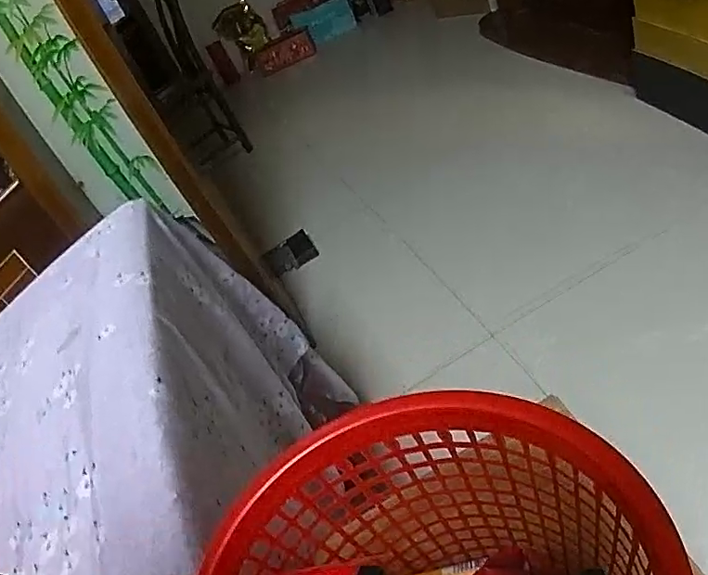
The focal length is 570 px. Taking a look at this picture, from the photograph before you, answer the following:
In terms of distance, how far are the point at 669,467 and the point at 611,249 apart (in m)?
0.634

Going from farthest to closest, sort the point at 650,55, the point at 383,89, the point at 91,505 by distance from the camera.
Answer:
the point at 383,89 > the point at 650,55 > the point at 91,505

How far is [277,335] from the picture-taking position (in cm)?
88.8

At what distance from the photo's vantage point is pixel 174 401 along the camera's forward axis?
393mm

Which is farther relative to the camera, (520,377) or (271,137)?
(271,137)

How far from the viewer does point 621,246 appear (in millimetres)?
1345

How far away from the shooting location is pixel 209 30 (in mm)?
4082

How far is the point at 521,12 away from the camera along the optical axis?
104.27 inches

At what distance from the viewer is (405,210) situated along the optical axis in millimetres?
1842

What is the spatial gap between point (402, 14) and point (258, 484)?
413.2cm

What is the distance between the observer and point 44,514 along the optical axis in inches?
14.44

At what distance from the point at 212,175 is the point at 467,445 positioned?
281.5 centimetres

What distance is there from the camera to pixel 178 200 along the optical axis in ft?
4.105

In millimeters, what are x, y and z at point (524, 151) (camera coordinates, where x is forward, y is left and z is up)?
(1841, -548, 479)

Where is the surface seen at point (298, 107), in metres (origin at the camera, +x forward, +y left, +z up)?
(3.071, 0.339, 1.011)

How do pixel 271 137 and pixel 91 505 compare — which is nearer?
pixel 91 505

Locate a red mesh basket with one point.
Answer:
[611,528]

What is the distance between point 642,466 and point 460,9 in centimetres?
316.0

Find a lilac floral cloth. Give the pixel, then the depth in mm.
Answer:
(100,398), 414 mm
